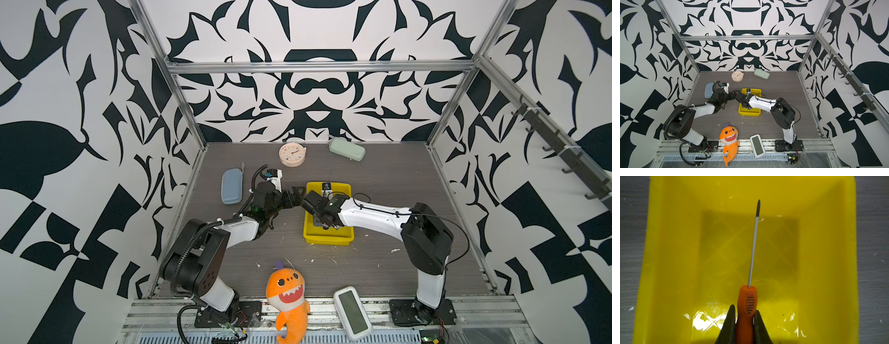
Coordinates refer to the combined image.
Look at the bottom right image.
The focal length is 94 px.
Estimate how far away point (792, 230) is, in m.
0.14
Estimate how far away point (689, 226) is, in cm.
10.5
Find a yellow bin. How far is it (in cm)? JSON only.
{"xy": [663, 248], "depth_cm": 7.4}
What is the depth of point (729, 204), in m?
0.12
